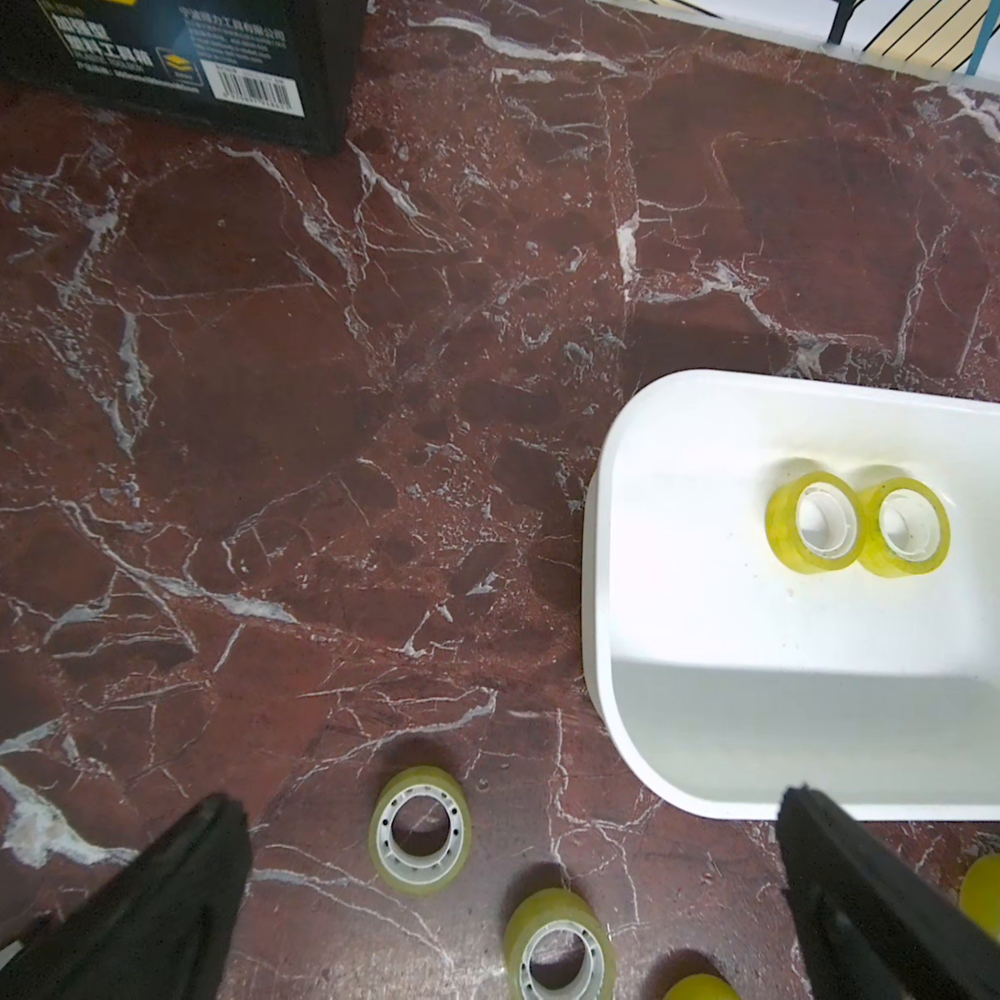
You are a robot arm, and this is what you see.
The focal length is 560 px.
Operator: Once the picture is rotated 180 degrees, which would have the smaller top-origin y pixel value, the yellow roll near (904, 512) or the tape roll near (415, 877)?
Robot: the tape roll
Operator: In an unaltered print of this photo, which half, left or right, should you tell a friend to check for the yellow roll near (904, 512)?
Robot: right
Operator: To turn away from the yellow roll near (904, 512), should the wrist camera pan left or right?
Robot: left
